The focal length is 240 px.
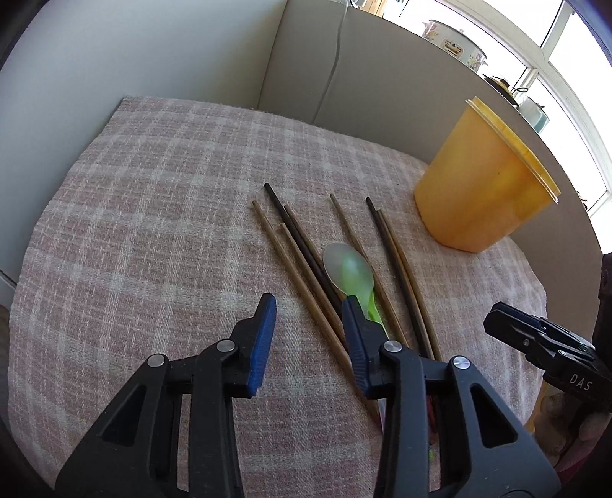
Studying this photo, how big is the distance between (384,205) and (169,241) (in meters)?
0.175

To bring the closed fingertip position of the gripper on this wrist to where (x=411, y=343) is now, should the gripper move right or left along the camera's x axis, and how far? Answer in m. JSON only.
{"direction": "right", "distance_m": 0.071}

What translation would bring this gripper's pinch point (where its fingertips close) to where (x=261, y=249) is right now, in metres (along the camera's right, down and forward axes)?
(-0.027, -0.032, 0.010)

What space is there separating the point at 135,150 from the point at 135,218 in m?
0.075

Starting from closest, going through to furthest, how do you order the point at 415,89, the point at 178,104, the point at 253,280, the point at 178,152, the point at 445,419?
the point at 445,419 → the point at 253,280 → the point at 178,152 → the point at 178,104 → the point at 415,89

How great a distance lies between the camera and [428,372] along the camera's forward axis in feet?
0.210

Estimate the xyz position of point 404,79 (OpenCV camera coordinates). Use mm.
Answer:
(157, -264, 292)

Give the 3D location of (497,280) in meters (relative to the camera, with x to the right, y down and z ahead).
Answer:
(0.223, 0.043, 0.210)

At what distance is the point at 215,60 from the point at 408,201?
412mm

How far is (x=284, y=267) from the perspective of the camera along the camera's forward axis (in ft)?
0.457

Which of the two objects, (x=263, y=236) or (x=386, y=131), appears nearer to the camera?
(x=263, y=236)

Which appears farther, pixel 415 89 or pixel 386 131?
pixel 386 131

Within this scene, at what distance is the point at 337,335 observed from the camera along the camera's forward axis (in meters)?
0.125

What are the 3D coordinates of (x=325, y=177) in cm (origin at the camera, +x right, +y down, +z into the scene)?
(1.5, -5.7, 19.9)

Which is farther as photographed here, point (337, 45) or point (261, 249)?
point (337, 45)

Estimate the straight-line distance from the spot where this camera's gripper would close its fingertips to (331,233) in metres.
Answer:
0.058

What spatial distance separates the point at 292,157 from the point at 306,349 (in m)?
0.156

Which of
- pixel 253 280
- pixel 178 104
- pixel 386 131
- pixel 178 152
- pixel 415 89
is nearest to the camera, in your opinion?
pixel 253 280

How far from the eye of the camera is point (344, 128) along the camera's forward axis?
0.401 metres

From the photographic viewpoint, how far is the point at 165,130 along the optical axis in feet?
0.555

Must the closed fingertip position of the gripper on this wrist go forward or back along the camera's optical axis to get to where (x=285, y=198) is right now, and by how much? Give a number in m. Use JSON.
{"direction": "forward", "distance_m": 0.039}

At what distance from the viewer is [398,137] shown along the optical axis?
0.363 m

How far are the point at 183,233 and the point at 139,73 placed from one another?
0.981 feet

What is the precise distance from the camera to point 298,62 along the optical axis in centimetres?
34.4

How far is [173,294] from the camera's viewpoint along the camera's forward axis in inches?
4.23

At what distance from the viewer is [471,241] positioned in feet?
0.657

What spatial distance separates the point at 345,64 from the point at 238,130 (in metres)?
0.266
